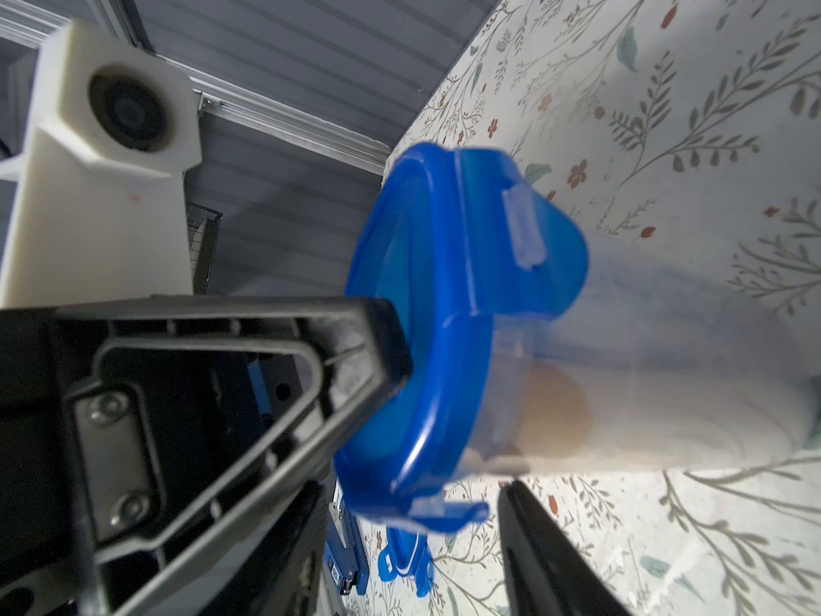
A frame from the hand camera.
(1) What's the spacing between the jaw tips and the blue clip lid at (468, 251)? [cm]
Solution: 6.9
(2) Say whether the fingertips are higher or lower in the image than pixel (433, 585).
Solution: higher
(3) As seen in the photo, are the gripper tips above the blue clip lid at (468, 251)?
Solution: no
